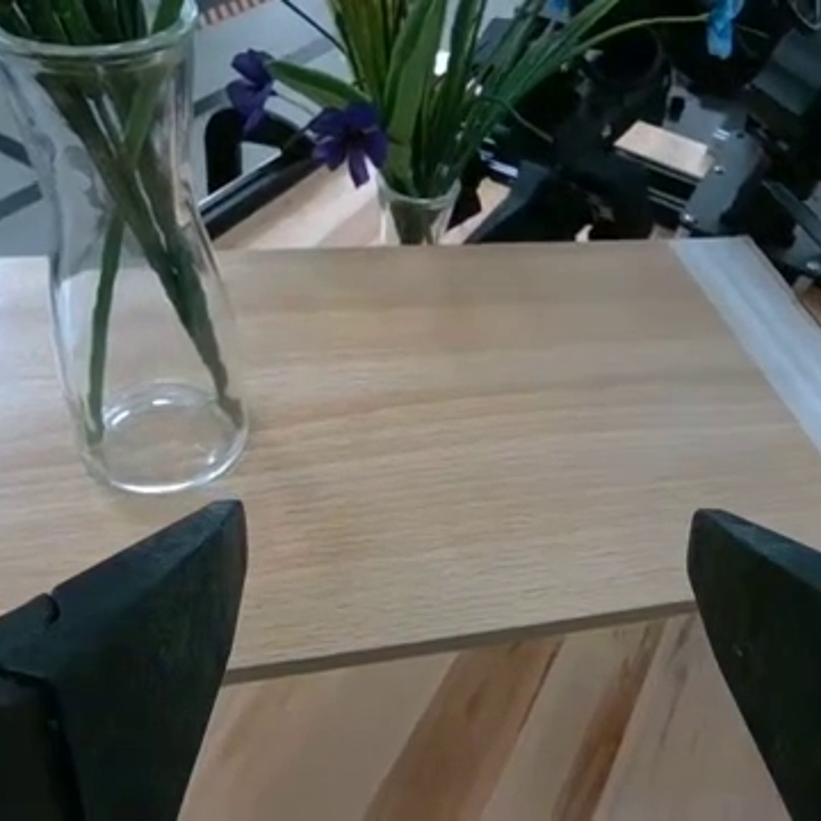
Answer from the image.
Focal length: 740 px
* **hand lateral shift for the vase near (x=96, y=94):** Left by 79 mm.
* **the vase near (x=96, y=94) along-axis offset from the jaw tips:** 76 mm.
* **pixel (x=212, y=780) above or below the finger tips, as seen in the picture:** Below.
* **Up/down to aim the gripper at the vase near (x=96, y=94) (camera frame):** Up.
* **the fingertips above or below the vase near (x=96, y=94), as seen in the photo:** Below.
